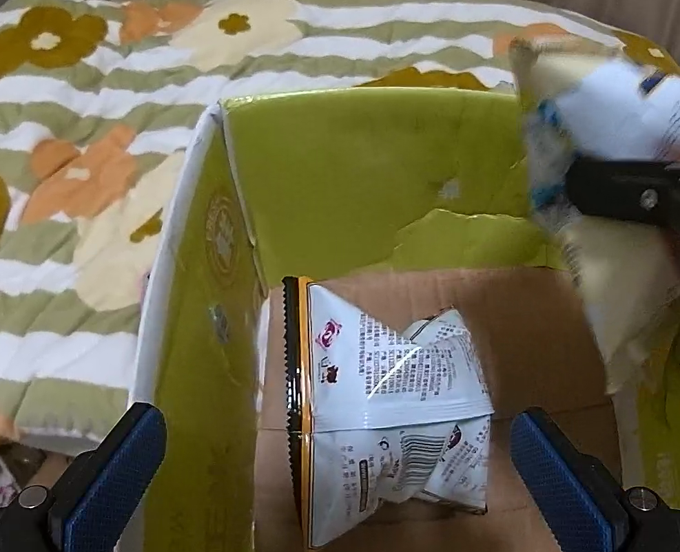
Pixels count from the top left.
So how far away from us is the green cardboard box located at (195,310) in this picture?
0.153m
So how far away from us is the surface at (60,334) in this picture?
0.431m
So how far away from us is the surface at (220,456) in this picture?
0.162m
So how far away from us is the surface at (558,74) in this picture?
0.102m
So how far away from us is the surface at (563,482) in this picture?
0.074m
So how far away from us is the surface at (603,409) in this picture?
0.219m
